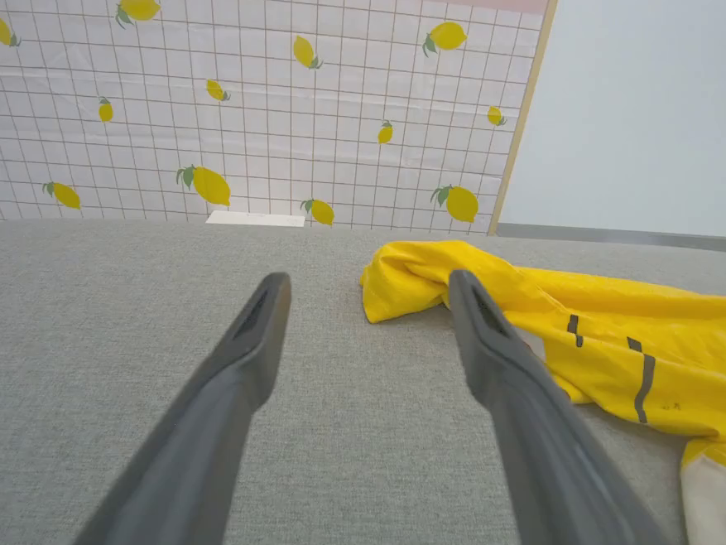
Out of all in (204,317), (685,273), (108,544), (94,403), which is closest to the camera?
(108,544)

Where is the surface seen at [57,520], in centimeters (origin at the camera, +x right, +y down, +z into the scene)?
(-13.7, 11.2, 17.6)

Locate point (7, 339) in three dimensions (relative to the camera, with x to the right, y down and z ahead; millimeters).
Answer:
(-239, 45, 259)

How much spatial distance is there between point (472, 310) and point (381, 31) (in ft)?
2.69

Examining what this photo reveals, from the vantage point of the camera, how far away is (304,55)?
0.77 metres

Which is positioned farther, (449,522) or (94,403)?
(94,403)

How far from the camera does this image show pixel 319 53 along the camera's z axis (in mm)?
774

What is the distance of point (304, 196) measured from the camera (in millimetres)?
933

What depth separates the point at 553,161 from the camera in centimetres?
108.8

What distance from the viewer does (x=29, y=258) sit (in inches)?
13.62

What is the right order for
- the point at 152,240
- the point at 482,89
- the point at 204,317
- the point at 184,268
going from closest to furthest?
the point at 204,317
the point at 184,268
the point at 152,240
the point at 482,89

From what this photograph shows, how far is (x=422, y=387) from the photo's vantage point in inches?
10.13

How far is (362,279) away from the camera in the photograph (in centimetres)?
33.3

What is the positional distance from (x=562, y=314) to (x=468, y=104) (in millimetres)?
684

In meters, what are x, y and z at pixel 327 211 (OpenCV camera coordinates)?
(-0.086, -0.147, 0.957)

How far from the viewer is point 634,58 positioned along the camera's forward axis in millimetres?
949

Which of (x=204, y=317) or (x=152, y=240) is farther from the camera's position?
(x=152, y=240)

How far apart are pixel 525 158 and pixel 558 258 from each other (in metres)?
0.73

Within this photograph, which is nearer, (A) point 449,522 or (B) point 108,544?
(B) point 108,544

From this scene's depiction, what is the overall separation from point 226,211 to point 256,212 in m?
0.07

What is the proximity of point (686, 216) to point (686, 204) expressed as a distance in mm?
42

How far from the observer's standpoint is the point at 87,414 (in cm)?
21.9

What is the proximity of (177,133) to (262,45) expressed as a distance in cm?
26.2
